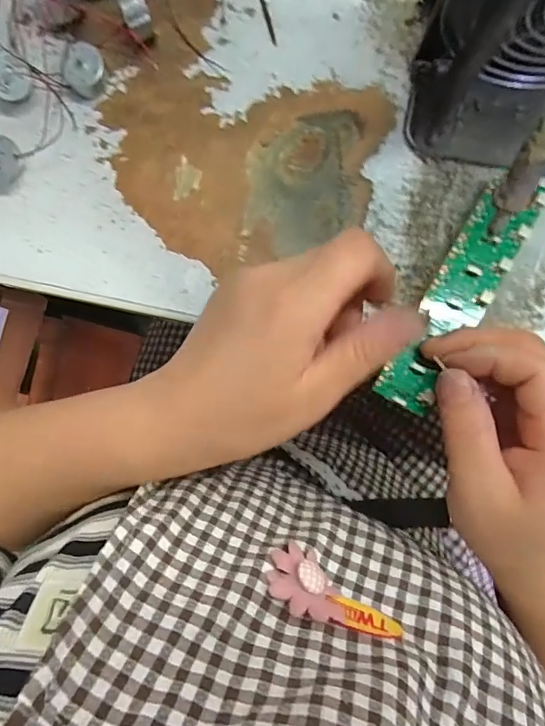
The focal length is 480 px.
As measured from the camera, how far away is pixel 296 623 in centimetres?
20.1

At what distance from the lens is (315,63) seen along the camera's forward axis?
27.8 centimetres

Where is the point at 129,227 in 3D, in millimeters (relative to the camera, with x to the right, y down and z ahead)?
(-83, -78, 279)

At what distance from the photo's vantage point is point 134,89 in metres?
0.278

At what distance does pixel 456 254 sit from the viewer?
261mm

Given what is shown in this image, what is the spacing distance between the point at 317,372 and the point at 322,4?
8.51 inches

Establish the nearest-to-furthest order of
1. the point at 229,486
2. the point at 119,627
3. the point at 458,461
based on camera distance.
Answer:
the point at 119,627
the point at 458,461
the point at 229,486

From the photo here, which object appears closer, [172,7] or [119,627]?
[119,627]

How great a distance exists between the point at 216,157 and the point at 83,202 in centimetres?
8.1

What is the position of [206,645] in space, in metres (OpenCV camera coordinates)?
(-0.025, 0.108, 0.177)

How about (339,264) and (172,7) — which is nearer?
(339,264)

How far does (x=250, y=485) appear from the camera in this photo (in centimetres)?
25.7

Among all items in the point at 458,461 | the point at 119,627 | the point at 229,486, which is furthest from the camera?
the point at 229,486

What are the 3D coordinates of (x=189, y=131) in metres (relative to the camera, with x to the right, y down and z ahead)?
(-0.047, -0.131, 0.279)

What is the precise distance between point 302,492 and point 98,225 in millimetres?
194

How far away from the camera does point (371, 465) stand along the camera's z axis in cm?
42.1

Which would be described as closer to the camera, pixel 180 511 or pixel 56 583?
pixel 56 583

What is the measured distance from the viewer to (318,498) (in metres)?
0.269

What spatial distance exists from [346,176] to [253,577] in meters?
0.218

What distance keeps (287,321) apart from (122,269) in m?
0.137

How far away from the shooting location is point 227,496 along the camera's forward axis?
0.242 m

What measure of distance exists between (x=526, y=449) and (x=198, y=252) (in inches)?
7.72

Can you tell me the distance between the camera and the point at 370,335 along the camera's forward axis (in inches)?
7.79
